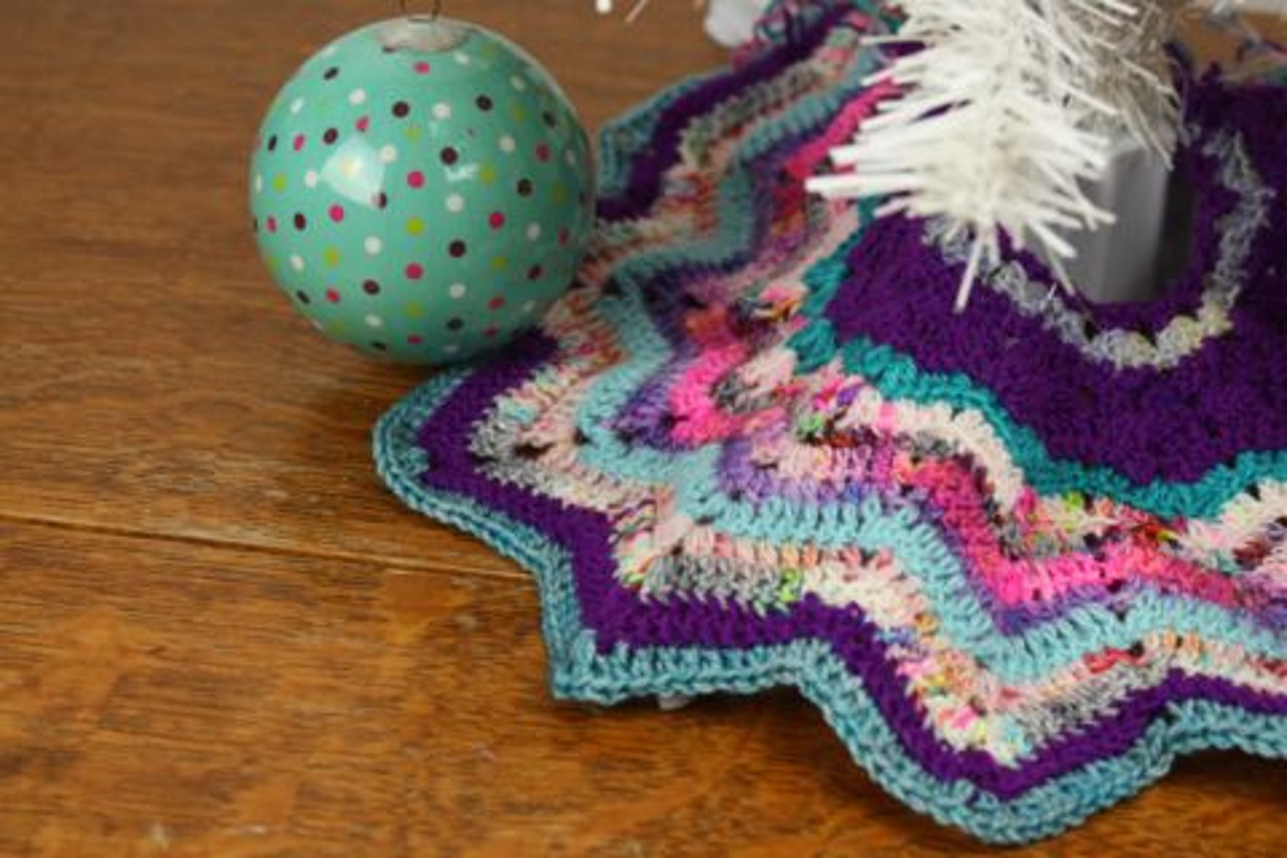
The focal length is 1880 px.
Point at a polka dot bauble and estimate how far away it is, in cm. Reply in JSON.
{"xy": [422, 191], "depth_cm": 40.3}
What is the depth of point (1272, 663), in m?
0.369
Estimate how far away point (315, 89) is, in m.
0.411
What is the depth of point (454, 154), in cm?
40.4
